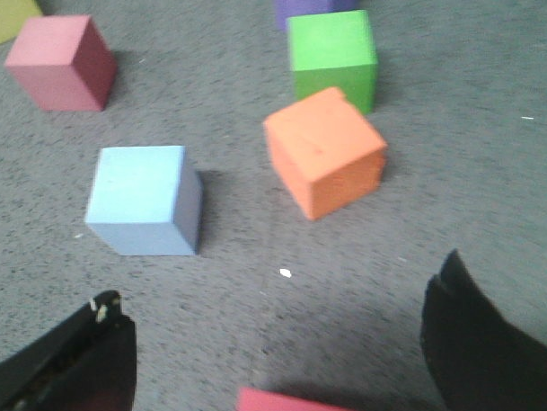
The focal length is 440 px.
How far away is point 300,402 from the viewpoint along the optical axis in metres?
0.226

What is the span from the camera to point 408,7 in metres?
0.449

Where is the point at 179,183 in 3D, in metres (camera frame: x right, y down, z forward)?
(-0.065, -0.015, 0.304)

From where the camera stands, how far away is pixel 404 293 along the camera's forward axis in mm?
311

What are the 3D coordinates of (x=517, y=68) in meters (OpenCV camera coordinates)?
(0.217, -0.121, 0.398)

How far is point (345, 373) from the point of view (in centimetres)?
28.8

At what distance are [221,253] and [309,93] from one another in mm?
146

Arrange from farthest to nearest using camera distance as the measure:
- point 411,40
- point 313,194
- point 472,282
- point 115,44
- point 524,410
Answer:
1. point 115,44
2. point 411,40
3. point 313,194
4. point 472,282
5. point 524,410

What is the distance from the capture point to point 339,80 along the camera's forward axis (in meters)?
0.347

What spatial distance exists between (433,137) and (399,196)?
2.57 inches

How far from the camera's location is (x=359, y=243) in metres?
0.331

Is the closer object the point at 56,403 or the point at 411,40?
the point at 56,403

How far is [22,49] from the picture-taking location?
37.6 cm

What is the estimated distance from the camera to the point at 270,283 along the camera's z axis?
0.321 metres

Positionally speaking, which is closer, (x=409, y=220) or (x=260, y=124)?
(x=409, y=220)

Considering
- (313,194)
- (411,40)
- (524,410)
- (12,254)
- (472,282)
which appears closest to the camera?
(524,410)

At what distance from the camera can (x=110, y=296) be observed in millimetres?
108

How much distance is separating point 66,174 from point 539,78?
16.53 inches

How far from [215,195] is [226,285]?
78mm

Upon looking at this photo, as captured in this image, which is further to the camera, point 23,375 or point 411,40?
point 411,40

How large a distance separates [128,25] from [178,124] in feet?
0.504

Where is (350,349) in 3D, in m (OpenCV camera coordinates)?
(0.051, 0.095, 0.295)

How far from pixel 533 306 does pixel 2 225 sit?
404 mm
